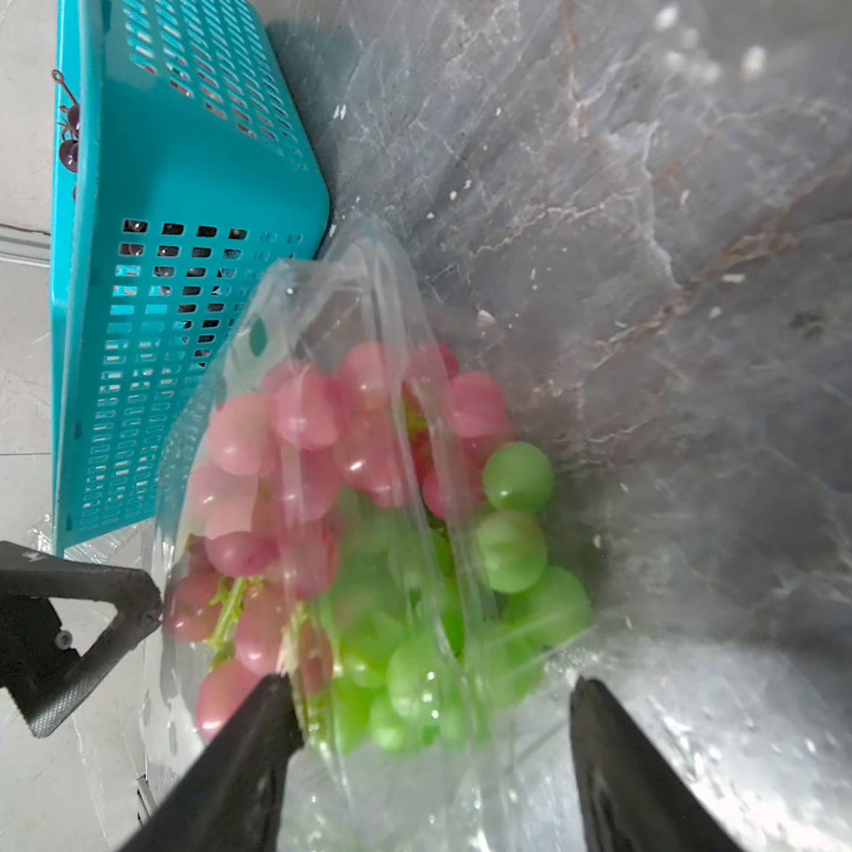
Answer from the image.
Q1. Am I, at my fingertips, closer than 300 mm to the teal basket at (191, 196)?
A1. Yep.

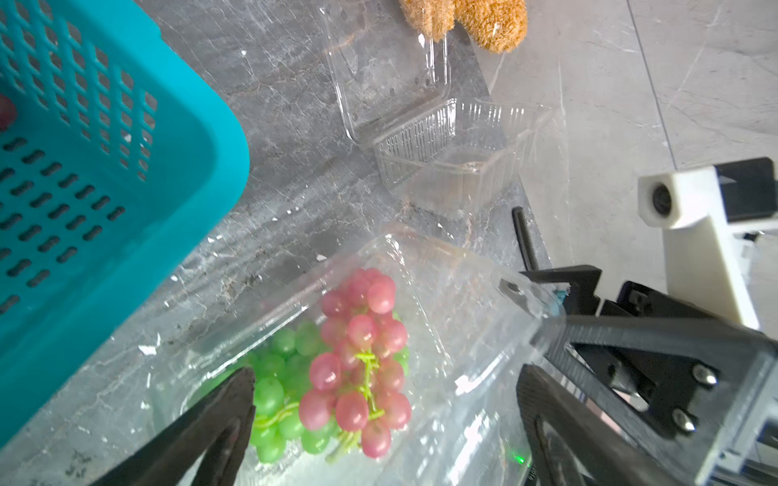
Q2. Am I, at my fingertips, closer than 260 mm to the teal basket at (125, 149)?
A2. Yep.

